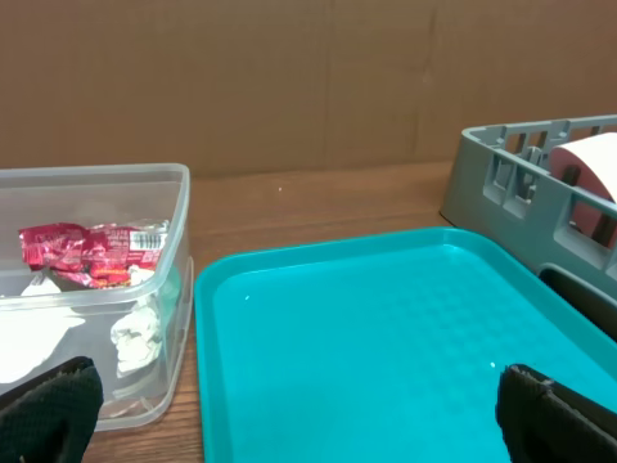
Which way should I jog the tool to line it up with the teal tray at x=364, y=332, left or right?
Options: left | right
right
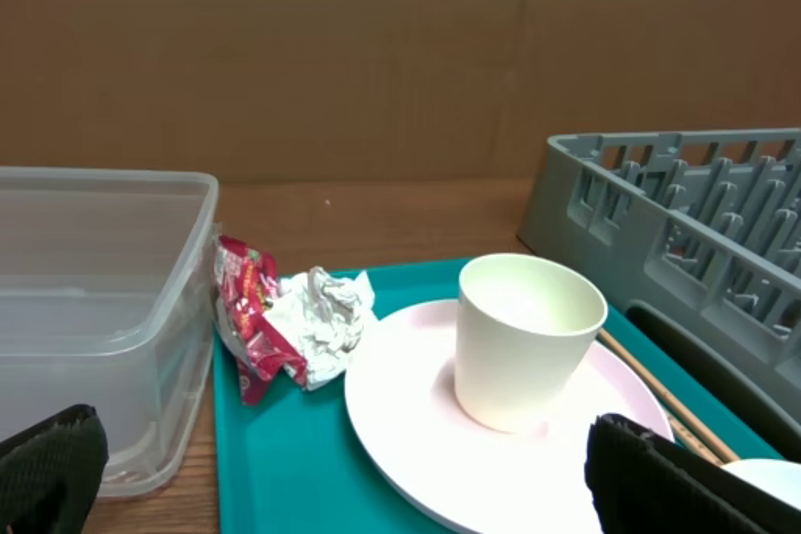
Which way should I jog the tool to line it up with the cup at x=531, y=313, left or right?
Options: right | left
right
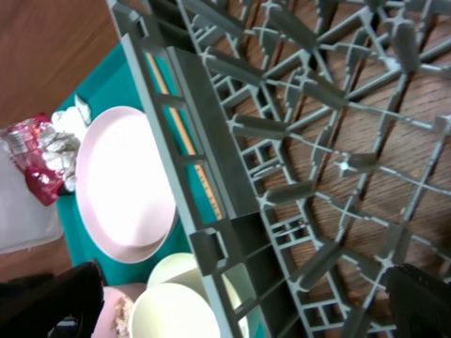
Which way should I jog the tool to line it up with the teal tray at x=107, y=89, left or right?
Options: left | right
left
